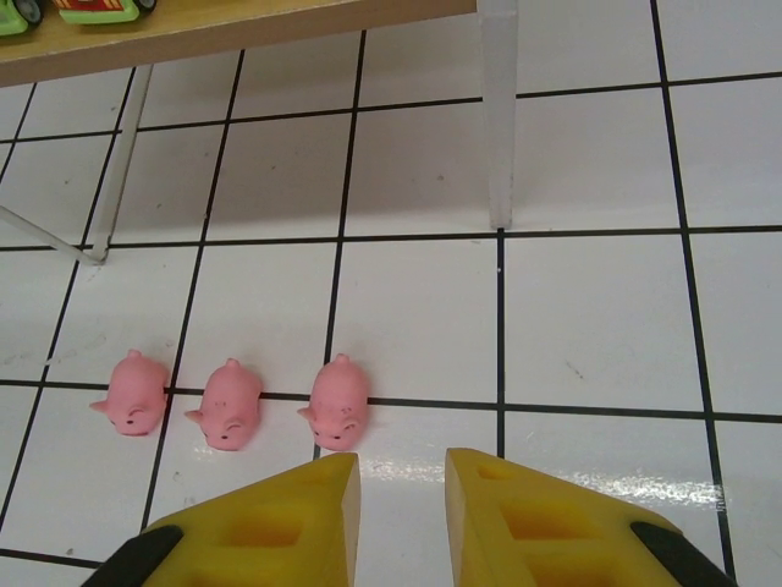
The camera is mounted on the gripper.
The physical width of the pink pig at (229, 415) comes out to 4 cm.
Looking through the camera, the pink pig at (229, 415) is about 26 cm away.
